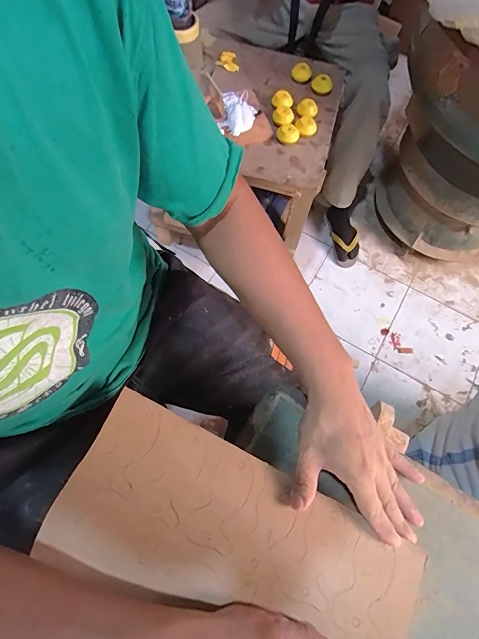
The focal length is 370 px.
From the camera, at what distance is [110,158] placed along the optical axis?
10.77 inches

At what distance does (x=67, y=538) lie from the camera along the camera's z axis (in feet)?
1.197

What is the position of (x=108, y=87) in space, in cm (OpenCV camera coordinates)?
(-8.5, -15.0, 24.3)

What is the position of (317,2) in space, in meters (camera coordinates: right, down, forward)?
(0.231, -0.936, 1.106)

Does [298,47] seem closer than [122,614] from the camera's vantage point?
No

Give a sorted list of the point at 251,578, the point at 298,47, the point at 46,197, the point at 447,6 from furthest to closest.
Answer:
the point at 298,47, the point at 447,6, the point at 251,578, the point at 46,197

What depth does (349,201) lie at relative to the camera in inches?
48.70

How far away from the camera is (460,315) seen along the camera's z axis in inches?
49.39

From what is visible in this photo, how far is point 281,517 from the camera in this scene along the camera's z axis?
38.5 centimetres

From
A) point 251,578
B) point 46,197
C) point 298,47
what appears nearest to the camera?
point 46,197

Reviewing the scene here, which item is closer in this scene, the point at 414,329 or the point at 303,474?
the point at 303,474

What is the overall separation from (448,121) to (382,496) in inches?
34.36

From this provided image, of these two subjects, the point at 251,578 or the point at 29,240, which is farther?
the point at 251,578

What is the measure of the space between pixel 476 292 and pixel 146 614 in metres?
1.369

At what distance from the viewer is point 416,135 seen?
103.0 centimetres

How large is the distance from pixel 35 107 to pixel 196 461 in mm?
337

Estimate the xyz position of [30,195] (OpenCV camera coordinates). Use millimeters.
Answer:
(-128, -75, 228)

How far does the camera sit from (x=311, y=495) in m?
0.379

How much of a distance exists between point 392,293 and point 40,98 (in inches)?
48.84

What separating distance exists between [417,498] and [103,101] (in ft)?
1.557

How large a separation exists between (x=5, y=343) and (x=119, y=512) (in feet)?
0.665

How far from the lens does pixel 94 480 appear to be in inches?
15.16

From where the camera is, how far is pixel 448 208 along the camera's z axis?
109.9 cm
